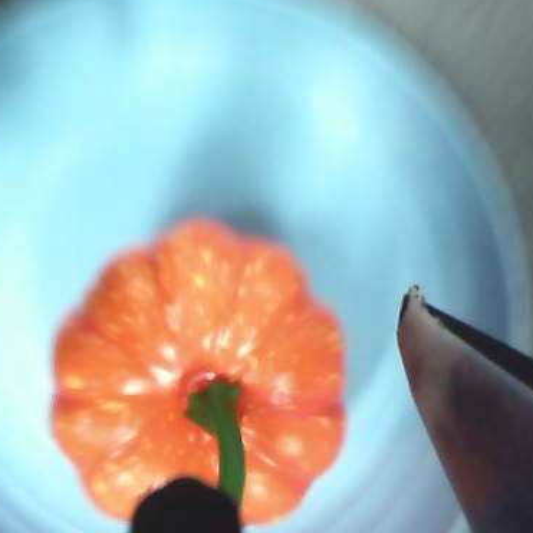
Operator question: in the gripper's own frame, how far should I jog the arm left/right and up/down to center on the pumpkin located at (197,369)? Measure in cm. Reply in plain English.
Aligning the claw with the pumpkin located at (197,369) in the gripper's frame takes 0.5 centimetres to the right and 2.4 centimetres down.
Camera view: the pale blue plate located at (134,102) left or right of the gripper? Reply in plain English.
With respect to the fingers, the pale blue plate located at (134,102) is located on the left.
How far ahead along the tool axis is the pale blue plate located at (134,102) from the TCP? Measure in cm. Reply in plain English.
In the pointing direction, the distance still to close between the jaws and the pale blue plate located at (134,102) is 10.1 centimetres.
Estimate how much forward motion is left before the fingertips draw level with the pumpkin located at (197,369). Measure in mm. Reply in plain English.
The remaining forward travel before the fingers are even with the pumpkin located at (197,369) is 12 millimetres.
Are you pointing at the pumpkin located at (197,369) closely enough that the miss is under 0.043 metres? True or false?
true
